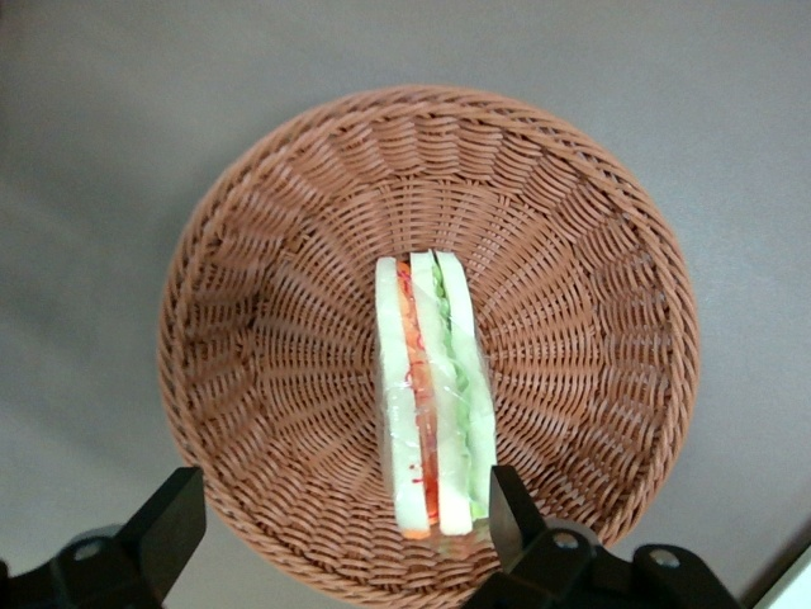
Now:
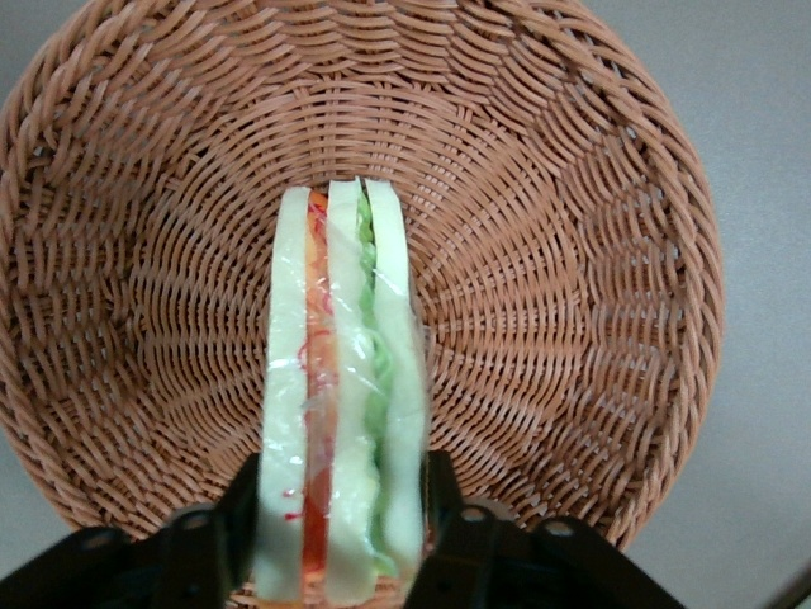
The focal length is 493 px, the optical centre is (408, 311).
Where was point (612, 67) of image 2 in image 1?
[611, 176]
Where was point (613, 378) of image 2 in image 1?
[623, 390]
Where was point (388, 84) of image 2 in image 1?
[448, 181]
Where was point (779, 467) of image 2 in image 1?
[759, 458]
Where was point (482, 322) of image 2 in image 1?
[522, 351]
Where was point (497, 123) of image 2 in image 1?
[528, 206]
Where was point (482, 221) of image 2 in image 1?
[519, 277]
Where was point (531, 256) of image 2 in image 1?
[557, 301]
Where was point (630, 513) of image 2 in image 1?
[641, 490]
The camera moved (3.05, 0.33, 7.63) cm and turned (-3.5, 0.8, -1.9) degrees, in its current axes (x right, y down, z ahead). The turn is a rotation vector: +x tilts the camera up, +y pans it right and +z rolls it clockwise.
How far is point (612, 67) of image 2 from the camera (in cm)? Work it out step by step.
In image 1: (611, 176)
Lens distortion: small
Corrected for the turn = (611, 176) rotated by (3.5, -0.8, 1.9) degrees = (612, 151)
Shift in y = 151 - 67 = 84 px
Pixels from centre = 151 - 311 = -160 px
Depth = (focal length × move down - pixels from centre × move ahead) / shift = (493 × 0.33 - (-160) × 7.63) / 84 = (162.69 - (-1220.8)) / 84 = 1383.49 / 84 = 16.5 cm
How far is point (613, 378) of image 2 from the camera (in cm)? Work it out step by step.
In image 1: (623, 390)
Lens distortion: small
Corrected for the turn = (623, 390) rotated by (3.5, -0.8, 1.9) degrees = (611, 366)
Shift in y = 366 - 378 = -12 px
Pixels from centre = 366 - 311 = 55 px
Depth = (focal length × move down - pixels from centre × move ahead) / shift = (493 × 0.33 - 55 × 7.63) / (-12) = (162.69 - 419.65) / (-12) = -256.96 / (-12) = 21.4 cm
